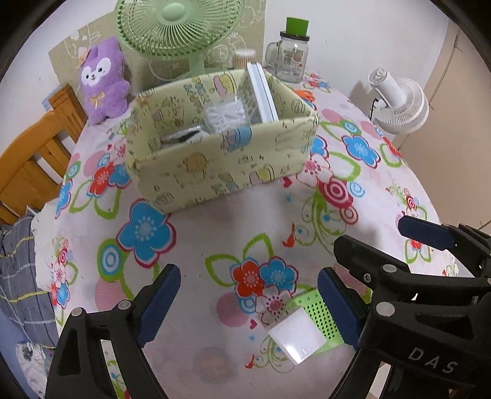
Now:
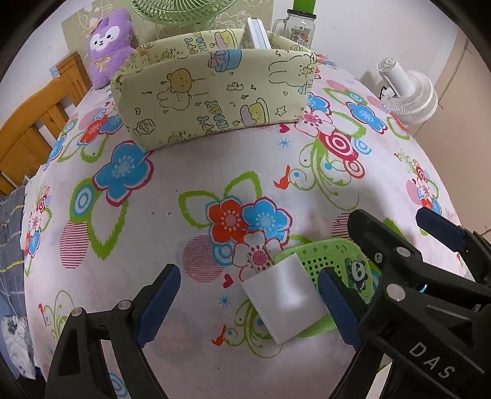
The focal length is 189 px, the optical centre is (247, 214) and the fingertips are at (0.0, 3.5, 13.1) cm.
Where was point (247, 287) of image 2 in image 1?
[267, 326]
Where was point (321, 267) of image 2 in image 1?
[321, 308]
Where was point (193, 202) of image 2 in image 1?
[218, 265]
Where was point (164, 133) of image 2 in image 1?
[182, 201]
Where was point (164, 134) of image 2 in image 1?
[181, 202]
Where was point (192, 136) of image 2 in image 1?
[206, 200]
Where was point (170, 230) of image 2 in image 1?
[203, 290]
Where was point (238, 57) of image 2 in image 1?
[248, 136]
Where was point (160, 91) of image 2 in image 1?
[177, 172]
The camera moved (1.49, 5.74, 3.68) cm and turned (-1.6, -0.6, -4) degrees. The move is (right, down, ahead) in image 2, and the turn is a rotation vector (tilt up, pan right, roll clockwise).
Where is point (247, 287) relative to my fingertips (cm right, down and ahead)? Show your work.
Same point in image 1: (267, 326)
Lens distortion: too large to triangulate
Estimated depth ≈ 10.4 cm
Right of the camera ≈ 0.0 cm
Down from the camera ≈ 4.2 cm
From the fingertips = (right, down, depth) - fingertips = (0.0, 4.2, 10.4) - (0.0, 3.5, 13.1) = (0.0, 0.7, -2.7) cm
Would the fingertips close on that exact spot? maybe
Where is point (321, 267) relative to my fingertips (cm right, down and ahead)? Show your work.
Same point in image 1: (321, 308)
Lens distortion: too large to triangulate
Estimated depth ≈ 13.5 cm
Right of the camera ≈ 5.7 cm
Down from the camera ≈ 4.1 cm
From the fingertips = (right, down, depth) - fingertips = (5.7, 4.1, 13.5) - (0.0, 3.5, 13.1) = (5.7, 0.6, 0.4) cm
Would the fingertips close on that exact spot? no
